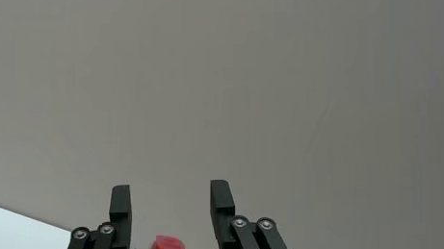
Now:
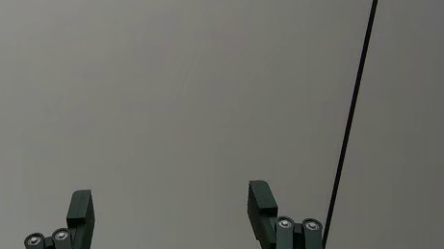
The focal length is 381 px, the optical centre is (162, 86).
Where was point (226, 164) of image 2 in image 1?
[402, 48]
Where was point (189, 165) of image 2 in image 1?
[349, 49]
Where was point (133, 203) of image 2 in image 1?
[265, 98]
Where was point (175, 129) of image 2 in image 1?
[336, 1]
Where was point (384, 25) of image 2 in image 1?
out of view
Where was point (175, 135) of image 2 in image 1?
[335, 8]
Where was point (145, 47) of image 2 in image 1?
out of view
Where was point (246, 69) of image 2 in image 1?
out of view
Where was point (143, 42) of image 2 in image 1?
out of view
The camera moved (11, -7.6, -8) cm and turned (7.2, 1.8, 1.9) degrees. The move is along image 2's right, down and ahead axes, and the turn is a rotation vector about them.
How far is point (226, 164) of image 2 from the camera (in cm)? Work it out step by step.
In image 1: (402, 48)
Lens distortion: small
Corrected for the turn = (402, 48) rotated by (-7.2, -1.8, -1.9) degrees = (384, 89)
Shift in x = 384 - 226 = 158 px
Pixels from centre = 384 - 162 = 222 px
Depth = (focal length * move right - pixels from centre * move ahead) / shift = (381 * 11 - 222 * (-8)) / 158 = (4191 - (-1776)) / 158 = 5967 / 158 = 37.8 cm
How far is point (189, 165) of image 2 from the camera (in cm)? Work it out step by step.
In image 1: (349, 49)
Lens distortion: small
Corrected for the turn = (349, 49) rotated by (-7.2, -1.8, -1.9) degrees = (333, 91)
Shift in x = 333 - 189 = 144 px
Pixels from centre = 333 - 162 = 171 px
Depth = (focal length * move right - pixels from centre * move ahead) / shift = (381 * 11 - 171 * (-8)) / 144 = (4191 - (-1368)) / 144 = 5559 / 144 = 38.6 cm
